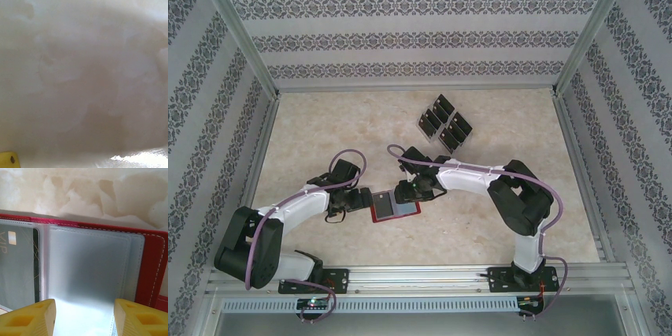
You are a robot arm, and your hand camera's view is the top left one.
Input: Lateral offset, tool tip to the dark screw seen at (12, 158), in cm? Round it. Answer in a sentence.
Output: My estimate is 4 centimetres to the left.
